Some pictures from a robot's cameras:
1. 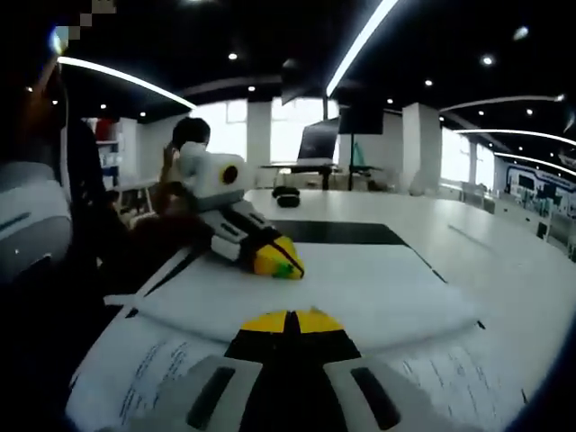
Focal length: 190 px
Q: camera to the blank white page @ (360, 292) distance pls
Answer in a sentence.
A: The blank white page @ (360, 292) sits about 0.5 ft away.
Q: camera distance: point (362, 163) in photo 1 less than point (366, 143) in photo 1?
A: yep
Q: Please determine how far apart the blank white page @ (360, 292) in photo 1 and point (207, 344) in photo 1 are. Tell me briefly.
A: 0.5 ft or so.
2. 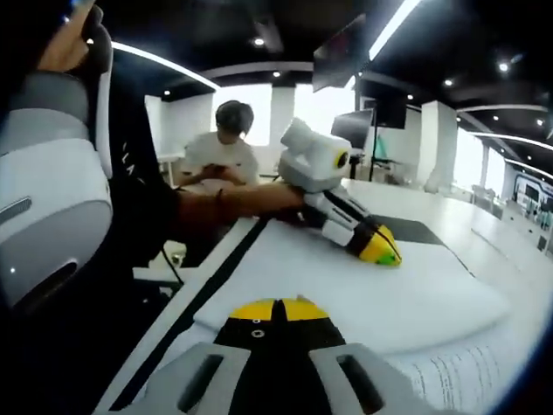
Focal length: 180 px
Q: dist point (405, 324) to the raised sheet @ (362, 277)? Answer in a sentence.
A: The distance is about 0.2 ft.
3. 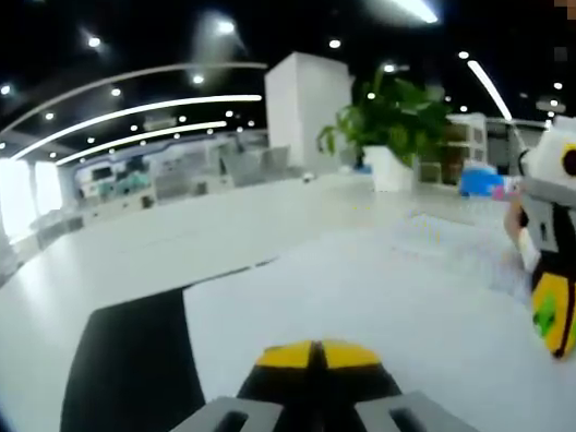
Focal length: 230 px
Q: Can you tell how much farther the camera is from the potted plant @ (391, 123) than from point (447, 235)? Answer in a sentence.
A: I'd say 0.8 ft.
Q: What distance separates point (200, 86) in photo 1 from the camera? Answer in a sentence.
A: The camera is 10.4 ft from point (200, 86) in photo 1.
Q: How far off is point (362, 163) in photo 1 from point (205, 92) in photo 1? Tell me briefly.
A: Around 13.6 ft.
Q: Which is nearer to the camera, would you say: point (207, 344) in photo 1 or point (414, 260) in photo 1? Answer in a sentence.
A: Point (207, 344) in photo 1 is nearer the lens.
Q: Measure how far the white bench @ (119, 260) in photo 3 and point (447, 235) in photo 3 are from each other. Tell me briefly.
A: ~1.6 ft
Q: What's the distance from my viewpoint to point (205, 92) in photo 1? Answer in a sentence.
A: Point (205, 92) in photo 1 sits about 11.5 ft away.
